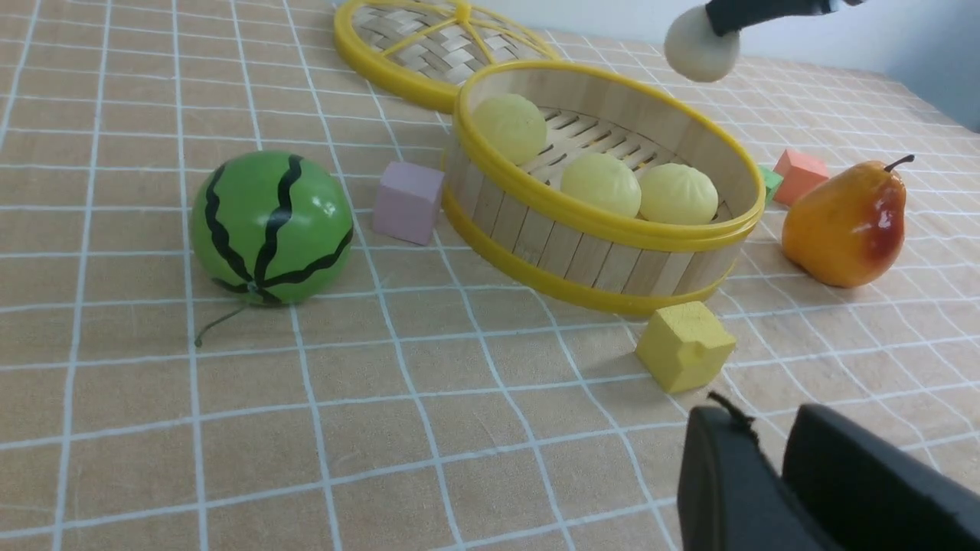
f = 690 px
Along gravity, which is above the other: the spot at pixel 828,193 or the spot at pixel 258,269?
The spot at pixel 828,193

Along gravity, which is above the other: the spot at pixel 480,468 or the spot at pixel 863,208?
The spot at pixel 863,208

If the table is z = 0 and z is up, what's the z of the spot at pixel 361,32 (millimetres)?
16 millimeters

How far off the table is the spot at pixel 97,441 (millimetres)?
0 millimeters

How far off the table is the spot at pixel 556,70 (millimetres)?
56 millimeters

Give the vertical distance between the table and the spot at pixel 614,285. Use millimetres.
20 millimeters

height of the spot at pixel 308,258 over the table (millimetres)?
42 millimeters

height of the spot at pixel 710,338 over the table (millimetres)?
36 millimeters

